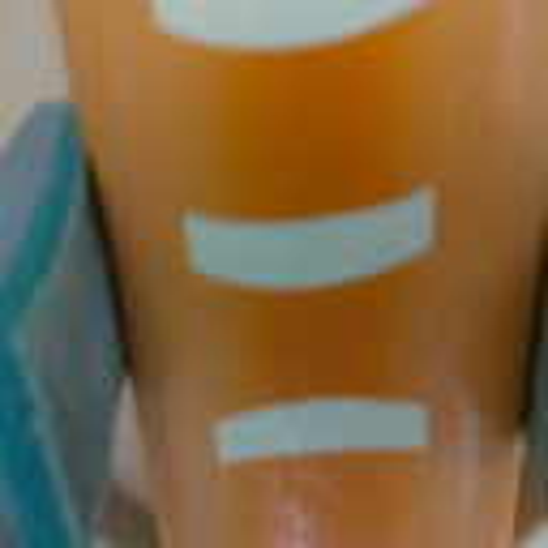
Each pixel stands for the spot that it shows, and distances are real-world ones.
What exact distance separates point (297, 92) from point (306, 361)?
0.022 metres

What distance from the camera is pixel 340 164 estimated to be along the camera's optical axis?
0.156 feet

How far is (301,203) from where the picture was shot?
0.049 meters

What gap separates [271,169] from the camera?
0.048 meters

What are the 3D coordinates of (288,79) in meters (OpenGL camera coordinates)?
(0.001, 0.013, -0.045)

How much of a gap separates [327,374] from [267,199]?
0.017 metres

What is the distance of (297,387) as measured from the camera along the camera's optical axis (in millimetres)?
57

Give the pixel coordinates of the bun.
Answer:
(301, 280)

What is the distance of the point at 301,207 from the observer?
4.9cm

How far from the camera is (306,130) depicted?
0.152ft

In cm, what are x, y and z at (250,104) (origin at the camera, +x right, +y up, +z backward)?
(-0.2, 1.2, -4.6)

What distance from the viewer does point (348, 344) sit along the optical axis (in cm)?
5.5

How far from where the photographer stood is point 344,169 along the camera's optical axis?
48mm
